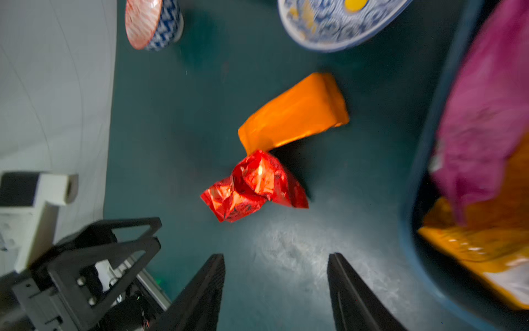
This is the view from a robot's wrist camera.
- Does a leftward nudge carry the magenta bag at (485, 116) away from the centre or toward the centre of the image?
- Toward the centre
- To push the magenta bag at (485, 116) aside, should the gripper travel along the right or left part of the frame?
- Right
